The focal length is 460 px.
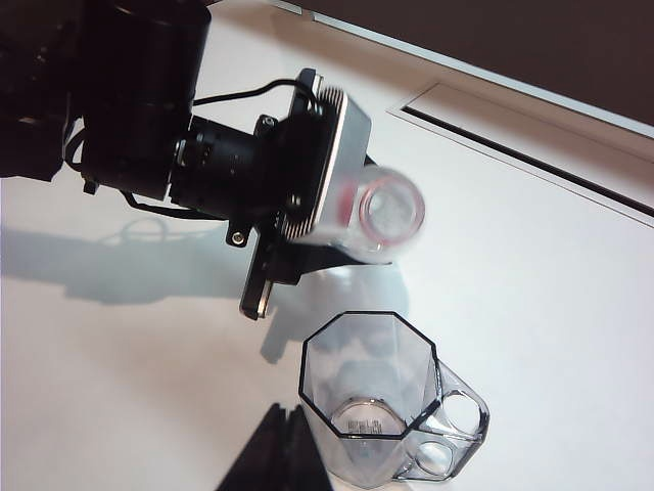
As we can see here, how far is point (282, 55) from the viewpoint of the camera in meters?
0.765

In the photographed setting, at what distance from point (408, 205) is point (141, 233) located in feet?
1.139

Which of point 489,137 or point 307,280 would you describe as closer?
point 307,280

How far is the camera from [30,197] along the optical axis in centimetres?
53.2

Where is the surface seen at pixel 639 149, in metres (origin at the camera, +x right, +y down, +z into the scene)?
(0.368, -0.113, 0.560)

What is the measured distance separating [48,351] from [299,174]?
30.5cm

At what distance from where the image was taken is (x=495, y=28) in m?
0.622

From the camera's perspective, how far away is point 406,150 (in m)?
0.575

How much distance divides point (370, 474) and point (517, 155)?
1.377ft

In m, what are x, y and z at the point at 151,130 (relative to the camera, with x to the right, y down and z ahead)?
(-0.101, -0.063, 0.260)

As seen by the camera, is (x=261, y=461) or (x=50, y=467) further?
(x=50, y=467)

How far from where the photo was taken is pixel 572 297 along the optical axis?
1.368 feet

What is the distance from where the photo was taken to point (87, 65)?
0.799 feet

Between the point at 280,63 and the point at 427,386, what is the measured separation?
2.011 ft

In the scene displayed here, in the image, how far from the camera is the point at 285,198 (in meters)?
0.234

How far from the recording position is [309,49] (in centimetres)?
77.7

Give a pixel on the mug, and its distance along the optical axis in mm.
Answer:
(373, 400), 341 mm

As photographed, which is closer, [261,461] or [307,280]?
[261,461]
